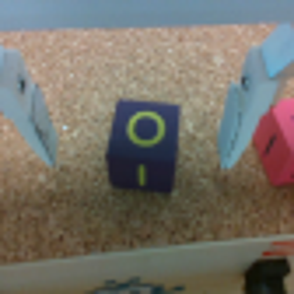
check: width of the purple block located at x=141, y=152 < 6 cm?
Yes.

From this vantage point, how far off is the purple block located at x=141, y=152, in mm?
The distance between the lens and the purple block located at x=141, y=152 is 177 mm.

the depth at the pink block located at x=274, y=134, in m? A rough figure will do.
In camera coordinates, the pink block located at x=274, y=134 has a depth of 0.19 m.

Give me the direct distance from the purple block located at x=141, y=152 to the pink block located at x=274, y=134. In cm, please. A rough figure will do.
The purple block located at x=141, y=152 and the pink block located at x=274, y=134 are 7 cm apart.

